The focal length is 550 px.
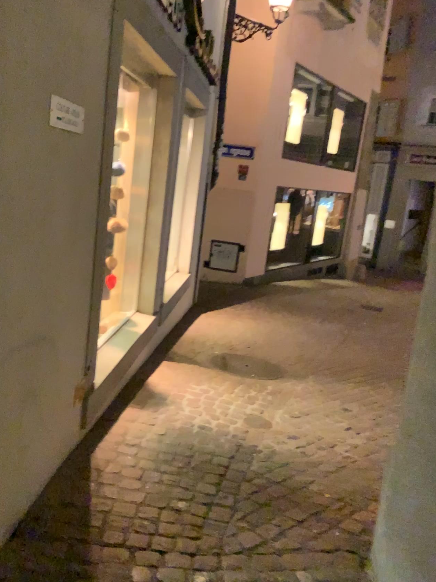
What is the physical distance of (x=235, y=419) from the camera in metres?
3.56

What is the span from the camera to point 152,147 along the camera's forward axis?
4300mm

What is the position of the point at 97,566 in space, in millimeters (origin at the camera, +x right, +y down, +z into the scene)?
(-433, 990, 1981)

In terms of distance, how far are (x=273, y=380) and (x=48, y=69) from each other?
128 inches

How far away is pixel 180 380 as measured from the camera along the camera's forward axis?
13.6 ft

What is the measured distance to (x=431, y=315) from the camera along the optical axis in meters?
1.84

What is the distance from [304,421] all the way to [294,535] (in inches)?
53.3

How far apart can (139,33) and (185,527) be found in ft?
8.17

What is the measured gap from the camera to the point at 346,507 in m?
2.55

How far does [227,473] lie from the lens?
9.26ft

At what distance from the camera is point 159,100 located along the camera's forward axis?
4.24 meters

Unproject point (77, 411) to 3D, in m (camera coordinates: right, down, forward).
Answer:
(-0.71, 0.60, 2.74)

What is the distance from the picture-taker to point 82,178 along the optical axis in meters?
2.32

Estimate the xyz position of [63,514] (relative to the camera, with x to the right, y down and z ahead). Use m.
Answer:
(-0.63, 0.91, 2.24)

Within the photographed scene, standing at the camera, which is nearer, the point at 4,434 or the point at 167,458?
the point at 4,434

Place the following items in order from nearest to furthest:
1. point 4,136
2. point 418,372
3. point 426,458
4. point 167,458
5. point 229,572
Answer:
point 4,136 → point 426,458 → point 418,372 → point 229,572 → point 167,458

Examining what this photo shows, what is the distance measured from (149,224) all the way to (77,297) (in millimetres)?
2072

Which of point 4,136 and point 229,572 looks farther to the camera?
point 229,572

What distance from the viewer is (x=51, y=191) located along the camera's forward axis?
1.96m

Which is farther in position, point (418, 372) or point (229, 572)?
point (229, 572)

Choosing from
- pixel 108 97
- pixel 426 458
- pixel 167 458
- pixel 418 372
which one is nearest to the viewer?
pixel 426 458

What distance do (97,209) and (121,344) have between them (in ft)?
4.62

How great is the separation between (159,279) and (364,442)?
7.03 feet
